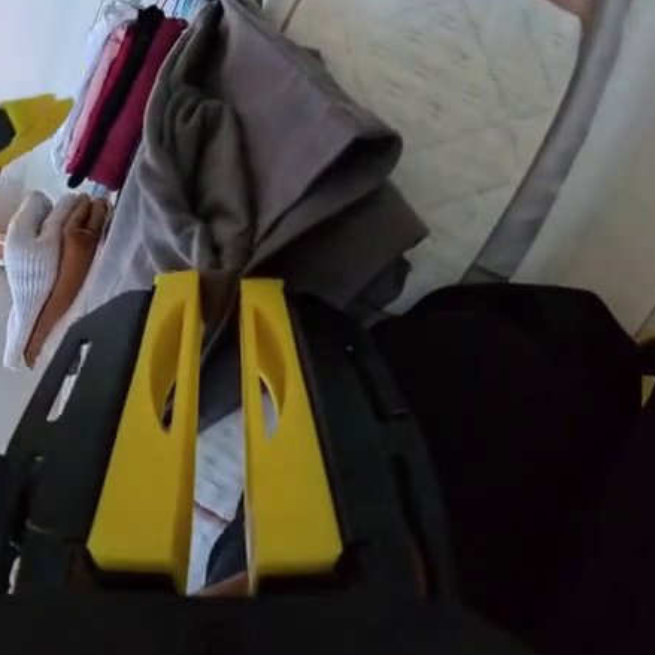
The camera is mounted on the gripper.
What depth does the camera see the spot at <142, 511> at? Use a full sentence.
The spot at <142, 511> has a depth from the camera of 0.060 metres.
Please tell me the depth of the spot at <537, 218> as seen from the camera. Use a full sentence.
Along the camera's viewing axis, the spot at <537, 218> is 0.189 metres out.
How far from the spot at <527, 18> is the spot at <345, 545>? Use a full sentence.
Between the spot at <345, 545> and the spot at <527, 18>, the distance is 0.214 metres.
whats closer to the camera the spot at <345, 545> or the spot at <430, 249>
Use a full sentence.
Depth-wise, of the spot at <345, 545> and the spot at <430, 249>, the nearer is the spot at <345, 545>.
